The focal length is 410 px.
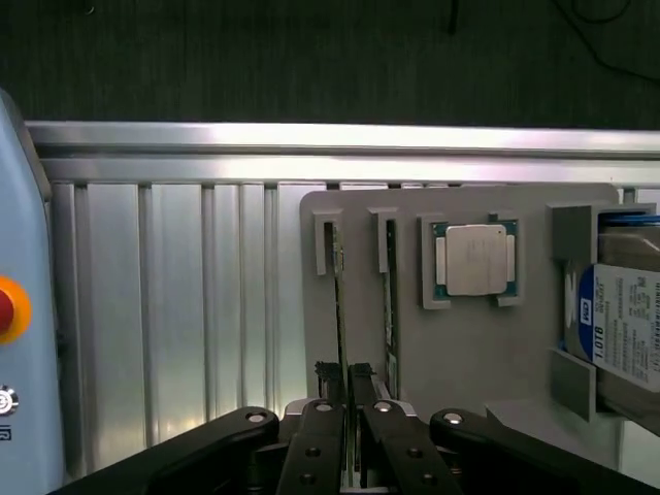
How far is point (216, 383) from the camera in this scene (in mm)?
263

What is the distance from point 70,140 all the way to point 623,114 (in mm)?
1339

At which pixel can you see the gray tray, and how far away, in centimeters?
[465,352], 25.9 centimeters

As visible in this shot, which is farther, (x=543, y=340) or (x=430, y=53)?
(x=430, y=53)

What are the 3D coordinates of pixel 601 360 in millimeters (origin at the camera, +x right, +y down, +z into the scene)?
(152, 60, 225)

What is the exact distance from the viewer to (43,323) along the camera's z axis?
0.21 metres

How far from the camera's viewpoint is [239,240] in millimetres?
260

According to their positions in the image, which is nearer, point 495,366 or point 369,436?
point 369,436

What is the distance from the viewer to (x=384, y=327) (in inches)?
10.06

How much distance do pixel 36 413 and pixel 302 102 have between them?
0.97 meters

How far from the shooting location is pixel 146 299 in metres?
0.26

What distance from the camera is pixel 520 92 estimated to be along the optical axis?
3.584 feet

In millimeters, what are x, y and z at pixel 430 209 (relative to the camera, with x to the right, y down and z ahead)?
(63, -27, 254)

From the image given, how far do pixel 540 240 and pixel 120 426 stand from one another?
11.69 inches

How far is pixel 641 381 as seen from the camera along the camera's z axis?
0.649 feet

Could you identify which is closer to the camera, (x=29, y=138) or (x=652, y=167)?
(x=29, y=138)

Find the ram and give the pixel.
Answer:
(338, 300)

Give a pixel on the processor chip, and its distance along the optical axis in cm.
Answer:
[475, 259], 24.2 cm

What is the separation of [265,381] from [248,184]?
0.13 metres

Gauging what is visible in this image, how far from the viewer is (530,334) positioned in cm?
26.1
